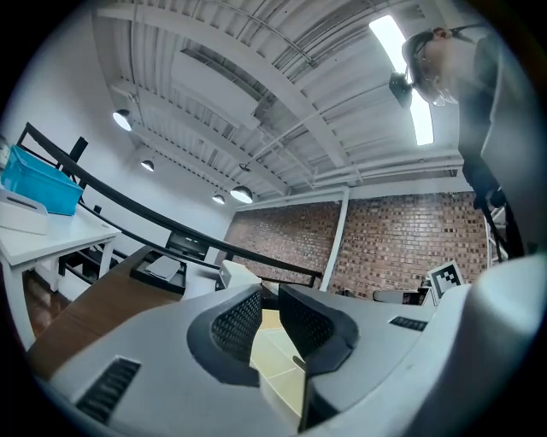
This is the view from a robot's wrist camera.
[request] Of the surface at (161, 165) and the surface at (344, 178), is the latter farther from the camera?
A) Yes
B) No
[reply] B) No
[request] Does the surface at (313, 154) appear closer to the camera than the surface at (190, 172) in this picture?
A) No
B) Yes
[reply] B) Yes
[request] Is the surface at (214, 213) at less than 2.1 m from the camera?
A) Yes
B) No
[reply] B) No
